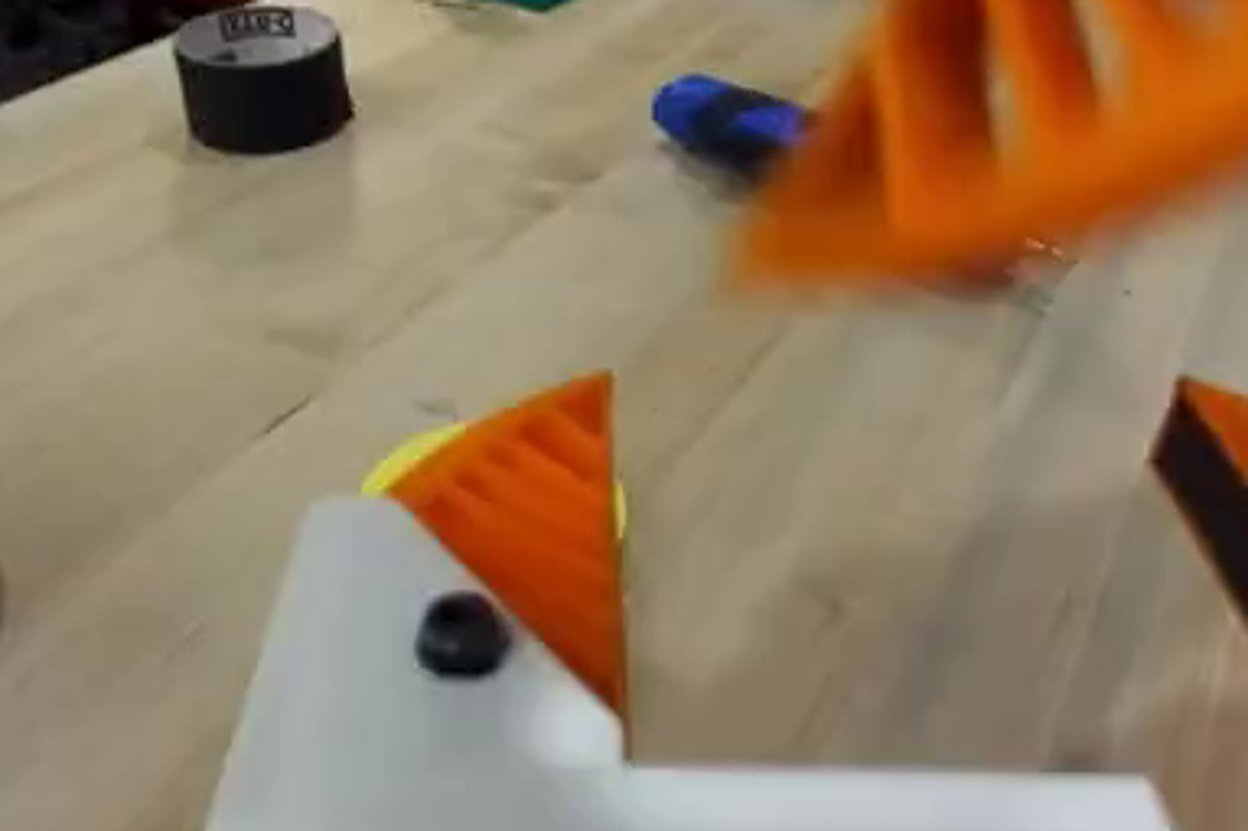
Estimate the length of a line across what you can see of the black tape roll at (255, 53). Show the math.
True size: about 8.0 cm
Edges: (185, 94), (342, 65)
Apparent size = sqrt((342 - 185)^2 + (94 - 65)^2) = 160 px
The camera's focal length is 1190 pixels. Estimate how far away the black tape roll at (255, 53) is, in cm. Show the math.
Distance from the camera = focal length * true size / apparent size = 1190 * 8.0 / 160 = 59.5 cm
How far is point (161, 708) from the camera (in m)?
0.339
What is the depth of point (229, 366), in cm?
46.9
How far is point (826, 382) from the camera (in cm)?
47.4
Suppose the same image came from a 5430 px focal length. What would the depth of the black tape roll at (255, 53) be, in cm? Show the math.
Distance from the camera = focal length * true size / apparent size = 5430 * 8.0 / 160 = 271.5 cm
